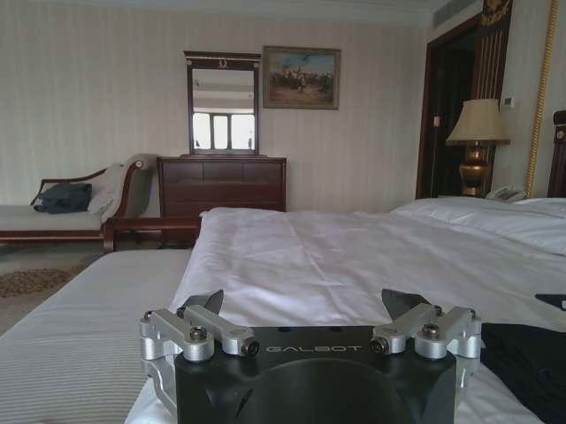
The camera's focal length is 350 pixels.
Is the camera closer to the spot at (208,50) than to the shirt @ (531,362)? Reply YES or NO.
NO
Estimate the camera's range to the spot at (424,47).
3.67 metres
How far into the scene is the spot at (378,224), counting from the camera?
1.41 metres
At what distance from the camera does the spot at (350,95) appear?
3.65 metres
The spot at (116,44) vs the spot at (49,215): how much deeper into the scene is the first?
0.48 metres
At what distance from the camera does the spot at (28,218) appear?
2.73 metres
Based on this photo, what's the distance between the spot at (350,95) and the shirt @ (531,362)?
3.52 metres
